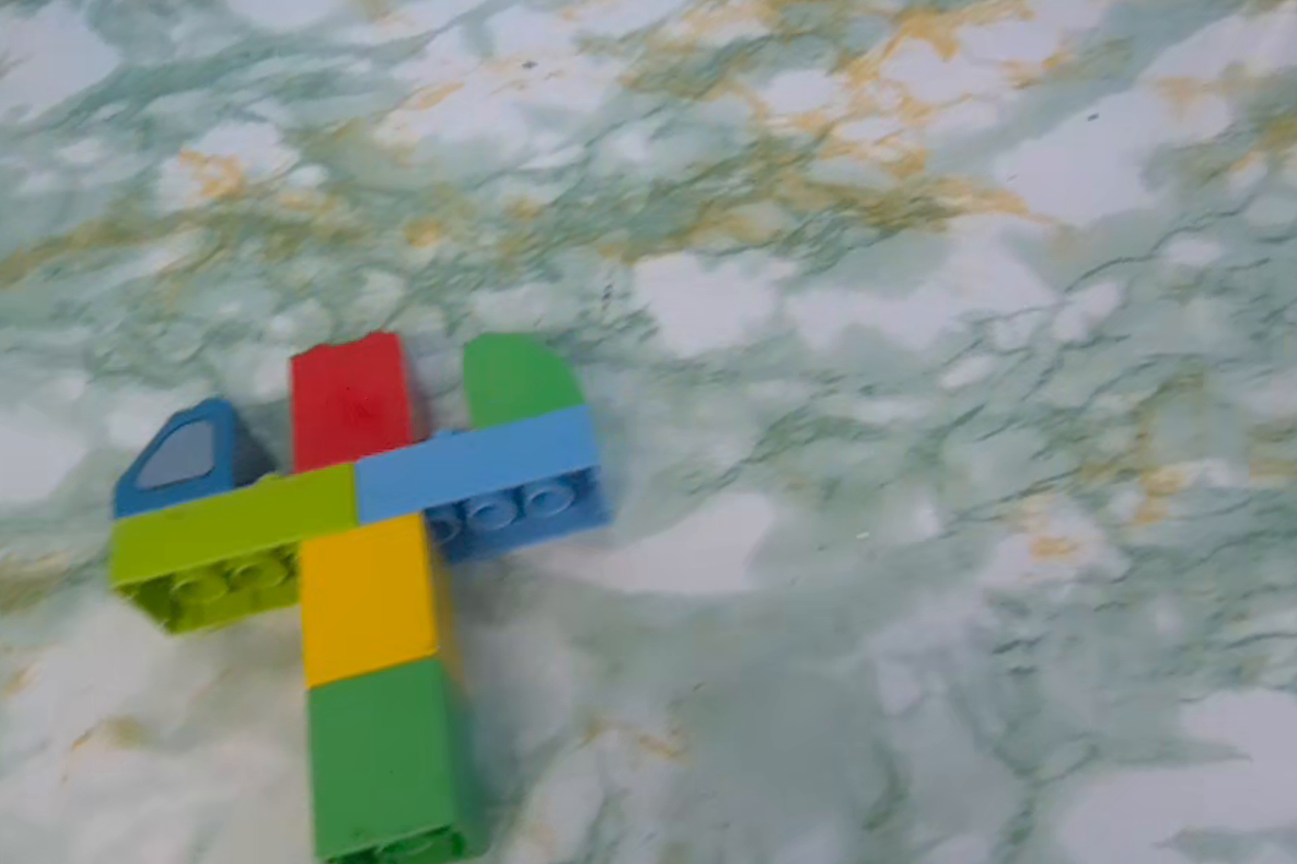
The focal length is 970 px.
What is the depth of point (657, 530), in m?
0.278
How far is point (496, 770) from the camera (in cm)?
24.6
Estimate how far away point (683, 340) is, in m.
0.311
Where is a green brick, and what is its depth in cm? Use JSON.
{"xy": [395, 786], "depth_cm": 21.3}
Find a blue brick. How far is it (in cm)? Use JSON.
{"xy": [501, 484], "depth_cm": 25.1}
